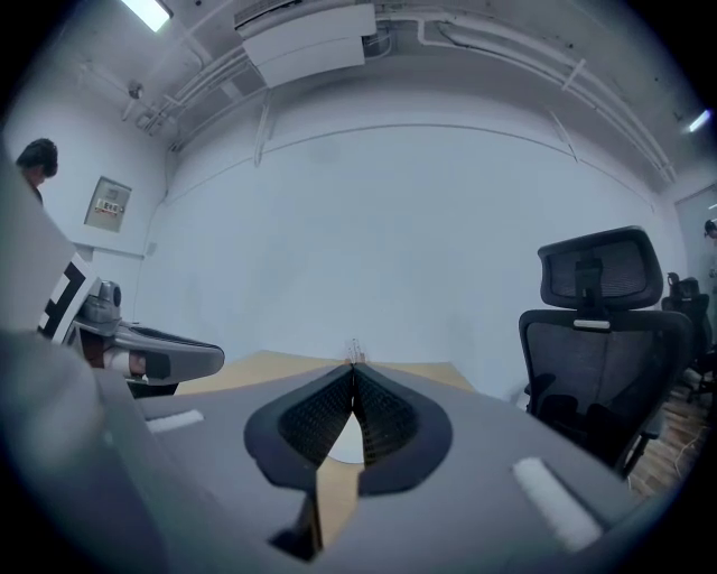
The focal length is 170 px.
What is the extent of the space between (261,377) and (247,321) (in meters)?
0.49

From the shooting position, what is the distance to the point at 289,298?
2.856ft

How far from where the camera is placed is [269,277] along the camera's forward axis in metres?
0.91

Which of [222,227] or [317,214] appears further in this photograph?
[222,227]

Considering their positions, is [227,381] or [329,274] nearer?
[227,381]

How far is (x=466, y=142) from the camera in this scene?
0.74 meters

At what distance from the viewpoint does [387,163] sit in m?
0.82

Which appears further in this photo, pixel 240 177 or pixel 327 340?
pixel 240 177

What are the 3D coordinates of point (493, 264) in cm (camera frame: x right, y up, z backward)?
(65.3, 9.7, -68.6)

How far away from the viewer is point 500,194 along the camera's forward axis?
0.69 metres

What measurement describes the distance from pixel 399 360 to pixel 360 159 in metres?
1.10

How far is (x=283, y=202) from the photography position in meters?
0.94

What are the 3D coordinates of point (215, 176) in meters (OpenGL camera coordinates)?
(-1.335, 1.011, -1.149)

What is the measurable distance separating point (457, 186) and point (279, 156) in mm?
1190

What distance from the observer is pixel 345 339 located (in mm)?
797

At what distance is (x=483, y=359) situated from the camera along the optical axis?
2.171 feet

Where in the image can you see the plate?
(348, 446)

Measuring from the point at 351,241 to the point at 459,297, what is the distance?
58.5 centimetres
